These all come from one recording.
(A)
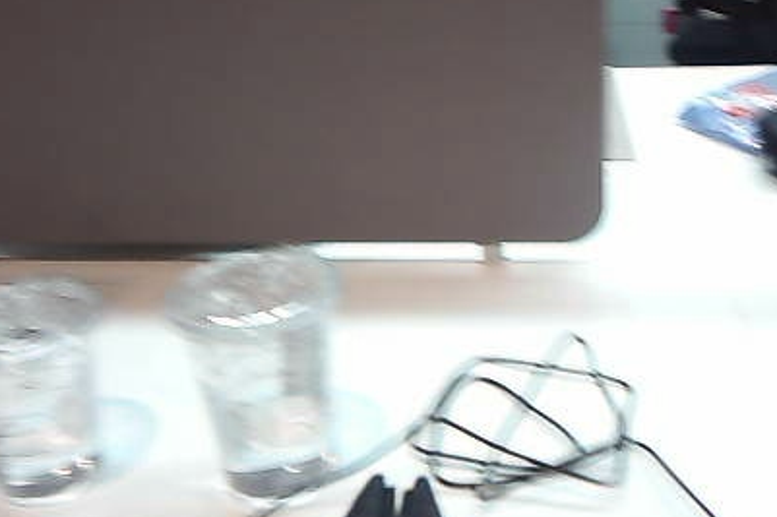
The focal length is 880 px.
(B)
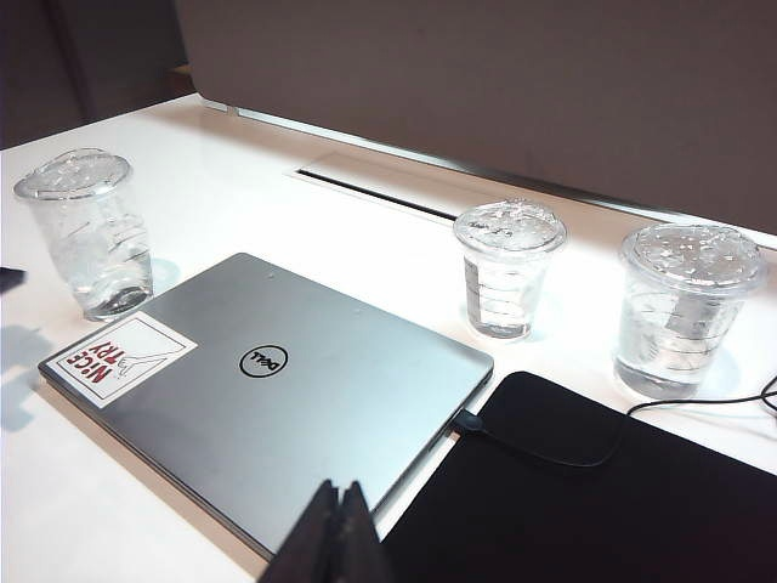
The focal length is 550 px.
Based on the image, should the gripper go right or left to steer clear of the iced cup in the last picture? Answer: left
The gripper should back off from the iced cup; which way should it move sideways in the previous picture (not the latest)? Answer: right
